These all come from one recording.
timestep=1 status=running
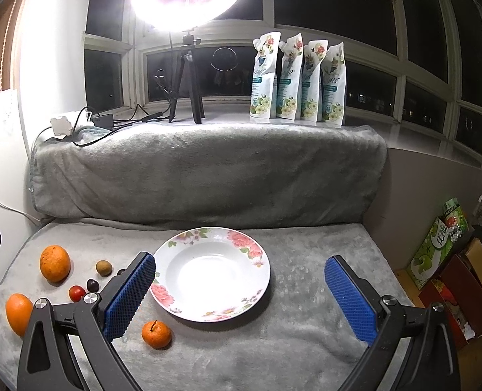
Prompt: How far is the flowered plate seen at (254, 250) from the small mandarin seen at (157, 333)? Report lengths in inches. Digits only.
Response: 7.6

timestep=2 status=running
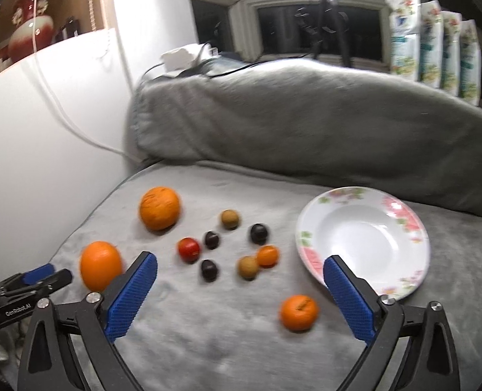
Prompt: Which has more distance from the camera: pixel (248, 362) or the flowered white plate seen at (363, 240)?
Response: flowered white plate seen at (363, 240)

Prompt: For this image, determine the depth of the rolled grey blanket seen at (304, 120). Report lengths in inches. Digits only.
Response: 10.9

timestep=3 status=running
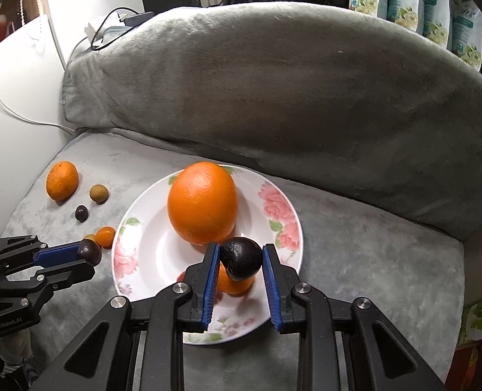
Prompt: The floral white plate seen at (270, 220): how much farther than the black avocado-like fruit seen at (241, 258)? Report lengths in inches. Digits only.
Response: 3.0

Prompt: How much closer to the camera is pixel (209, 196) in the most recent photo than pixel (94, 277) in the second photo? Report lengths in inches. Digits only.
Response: 1.4

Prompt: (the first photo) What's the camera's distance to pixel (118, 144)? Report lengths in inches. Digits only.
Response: 12.4

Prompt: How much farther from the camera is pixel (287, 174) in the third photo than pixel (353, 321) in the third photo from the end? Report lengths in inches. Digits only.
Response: 6.8

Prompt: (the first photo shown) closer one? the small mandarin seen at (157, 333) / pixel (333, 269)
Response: pixel (333, 269)

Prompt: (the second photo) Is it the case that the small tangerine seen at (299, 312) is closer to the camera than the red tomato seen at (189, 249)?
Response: yes

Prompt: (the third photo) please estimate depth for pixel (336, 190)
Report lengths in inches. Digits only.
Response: 8.7

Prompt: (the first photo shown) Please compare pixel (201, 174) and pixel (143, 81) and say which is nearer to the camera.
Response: pixel (201, 174)

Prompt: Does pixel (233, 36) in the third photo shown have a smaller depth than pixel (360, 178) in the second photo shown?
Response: yes

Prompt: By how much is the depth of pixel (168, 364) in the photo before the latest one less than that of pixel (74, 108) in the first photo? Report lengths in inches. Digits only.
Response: 12.9

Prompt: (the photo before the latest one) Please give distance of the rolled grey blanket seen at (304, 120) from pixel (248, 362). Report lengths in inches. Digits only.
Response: 12.3

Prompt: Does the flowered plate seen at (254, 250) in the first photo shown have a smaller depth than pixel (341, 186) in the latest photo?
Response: no

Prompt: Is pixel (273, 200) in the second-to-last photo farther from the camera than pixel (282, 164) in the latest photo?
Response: yes

